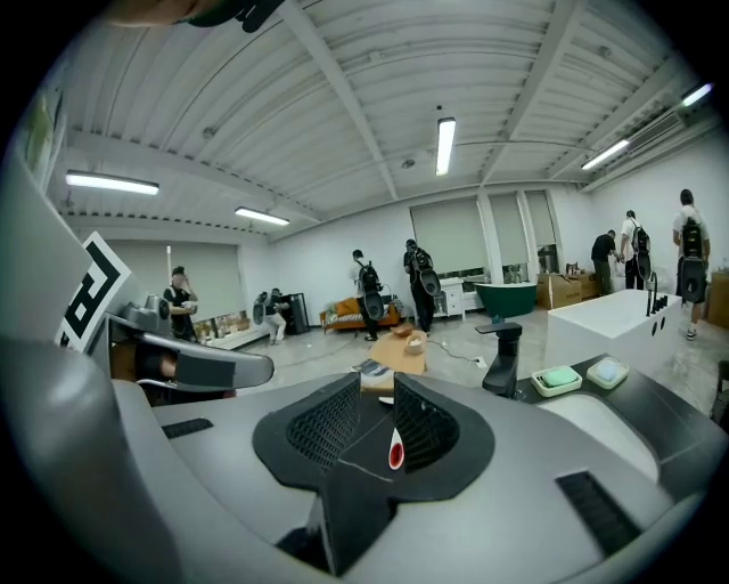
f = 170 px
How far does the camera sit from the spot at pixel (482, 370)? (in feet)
About 4.8 ft.
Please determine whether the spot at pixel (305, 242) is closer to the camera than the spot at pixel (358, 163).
No.
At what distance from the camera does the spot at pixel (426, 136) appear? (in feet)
About 5.9 ft.
